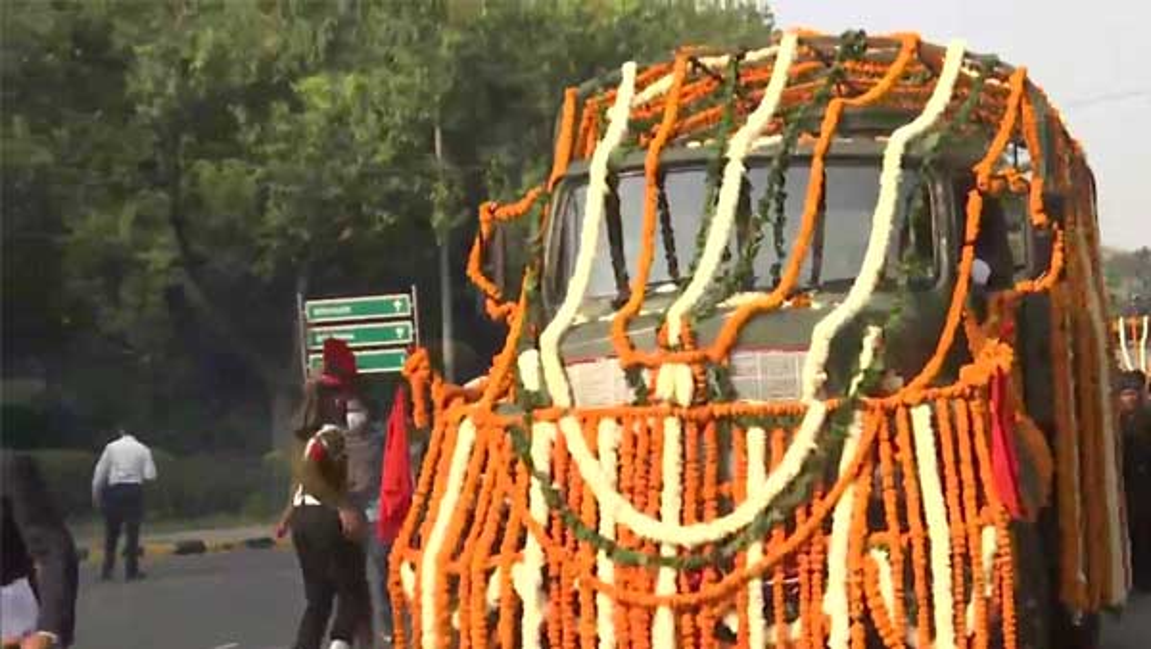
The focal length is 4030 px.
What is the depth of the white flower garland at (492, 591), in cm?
1377.3
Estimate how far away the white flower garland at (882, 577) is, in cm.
1314.1
